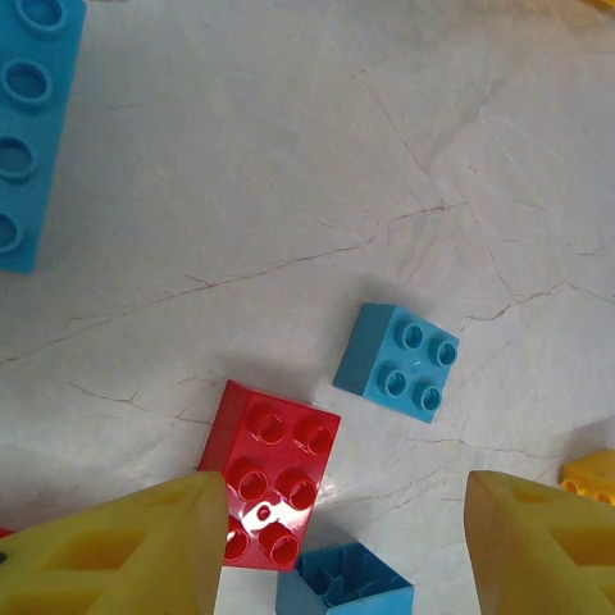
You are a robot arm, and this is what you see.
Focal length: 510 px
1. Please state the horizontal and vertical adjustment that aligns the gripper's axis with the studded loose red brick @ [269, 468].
The sideways and vertical offset from the gripper's axis to the studded loose red brick @ [269, 468] is 2.1 centimeters left and 3.0 centimeters down.
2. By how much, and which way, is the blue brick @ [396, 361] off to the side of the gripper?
Roughly 1.7 centimeters right for the blue brick @ [396, 361].
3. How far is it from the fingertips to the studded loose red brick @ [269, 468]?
roughly 5.4 centimeters
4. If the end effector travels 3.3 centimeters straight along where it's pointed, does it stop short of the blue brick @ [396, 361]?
yes
